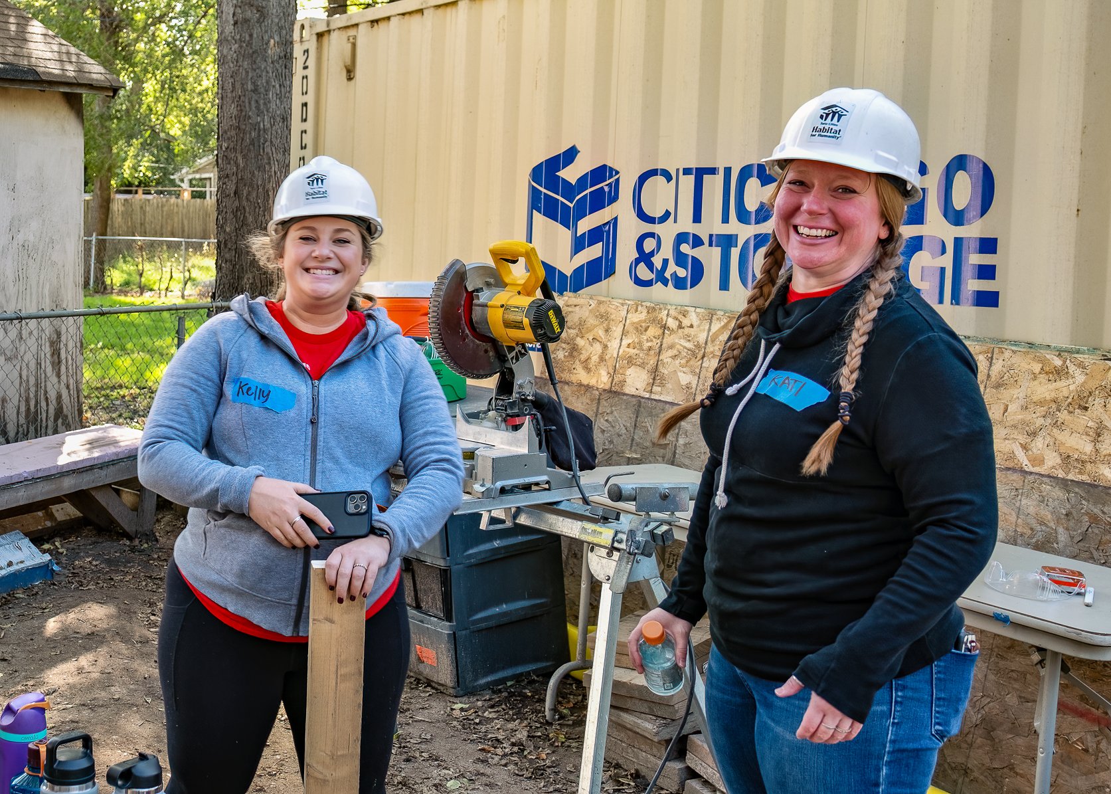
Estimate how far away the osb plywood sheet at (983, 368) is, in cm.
390.2
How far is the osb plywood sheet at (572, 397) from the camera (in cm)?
539.5
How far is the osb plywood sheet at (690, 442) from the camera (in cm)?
486.7
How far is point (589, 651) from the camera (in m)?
5.05
